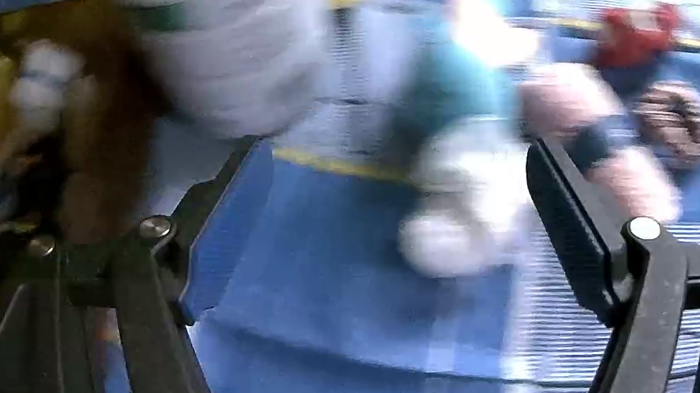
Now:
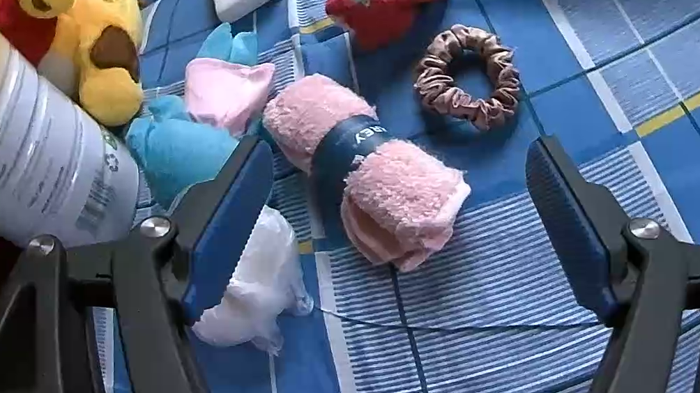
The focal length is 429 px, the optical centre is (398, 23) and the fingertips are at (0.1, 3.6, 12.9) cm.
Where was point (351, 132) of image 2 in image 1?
[611, 125]
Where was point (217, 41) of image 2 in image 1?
out of view
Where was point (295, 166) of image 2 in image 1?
[537, 133]
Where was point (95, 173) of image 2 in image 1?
[312, 48]
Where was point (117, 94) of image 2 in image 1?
out of view
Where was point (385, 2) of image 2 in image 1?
[640, 35]
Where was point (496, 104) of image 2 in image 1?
[696, 152]
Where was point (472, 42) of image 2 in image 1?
[685, 99]
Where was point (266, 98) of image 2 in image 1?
[527, 62]
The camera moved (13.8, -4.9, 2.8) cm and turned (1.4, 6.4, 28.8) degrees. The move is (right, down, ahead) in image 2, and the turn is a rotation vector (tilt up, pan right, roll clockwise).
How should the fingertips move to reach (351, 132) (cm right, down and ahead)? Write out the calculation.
Match in image 1: (611, 125)
Lens distortion: too large to triangulate
Estimated depth ≈ 20.8 cm
Right of the camera ≈ -2.4 cm
Down from the camera ≈ 5.4 cm
Offset = (right, down, depth) - fingertips = (-2.4, 5.4, 20.8) - (0.1, 3.6, 12.9) = (-2.5, 1.8, 7.9) cm
Would closing now pinch that exact spot? no
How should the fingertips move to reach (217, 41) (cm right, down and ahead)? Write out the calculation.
Match in image 1: out of view, so can't triangulate
Estimated depth ≈ 28.5 cm
Right of the camera ≈ -12.9 cm
Down from the camera ≈ 1.2 cm
Offset = (right, down, depth) - fingertips = (-12.9, 1.2, 28.5) - (0.1, 3.6, 12.9) = (-13.0, -2.4, 15.6) cm
Would closing now pinch that exact spot? no
